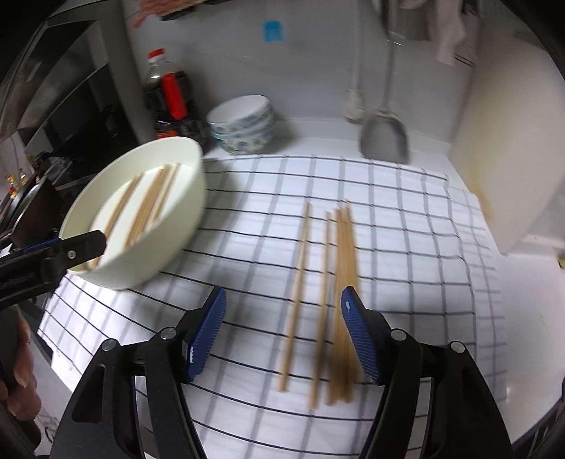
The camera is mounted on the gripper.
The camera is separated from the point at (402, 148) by 319 mm.
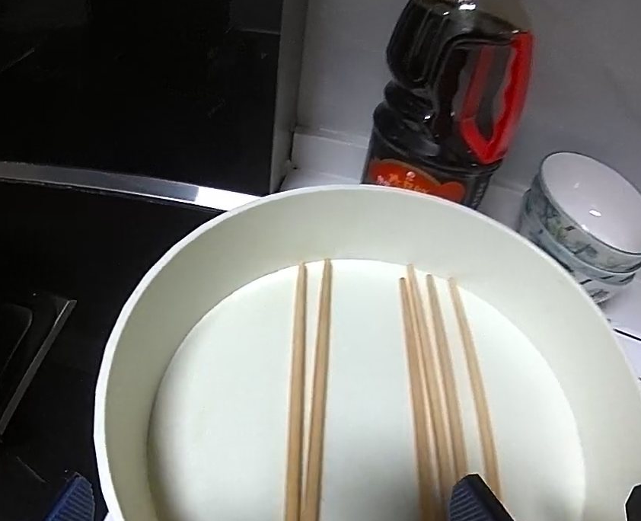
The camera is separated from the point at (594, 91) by 339 mm.
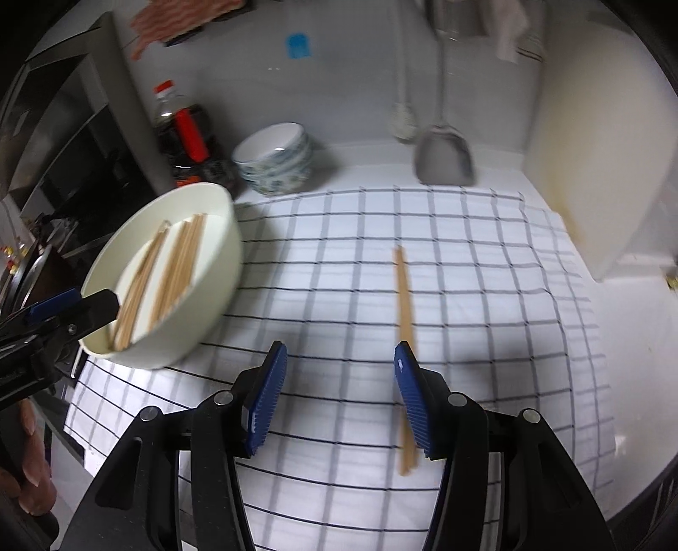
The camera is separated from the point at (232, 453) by 62 mm.
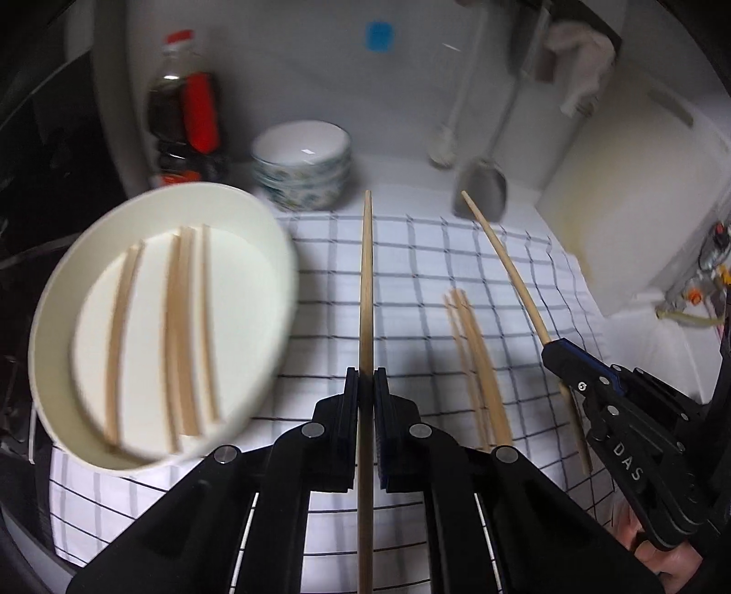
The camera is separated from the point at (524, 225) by 436 mm.
